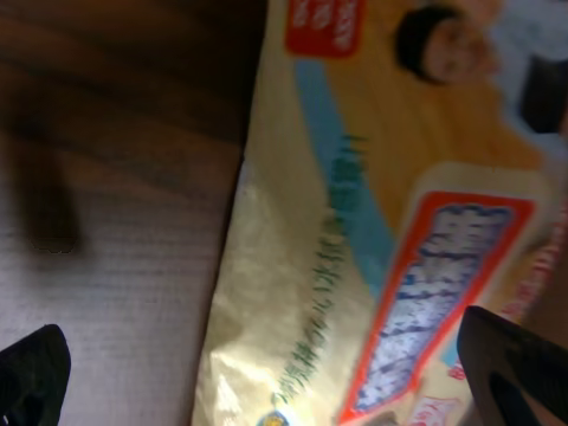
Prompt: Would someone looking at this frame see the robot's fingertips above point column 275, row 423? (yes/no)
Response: yes

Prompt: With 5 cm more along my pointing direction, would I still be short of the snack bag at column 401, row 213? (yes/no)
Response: no

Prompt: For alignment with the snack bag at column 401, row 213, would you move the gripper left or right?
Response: right

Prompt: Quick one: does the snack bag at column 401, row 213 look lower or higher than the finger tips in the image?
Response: higher

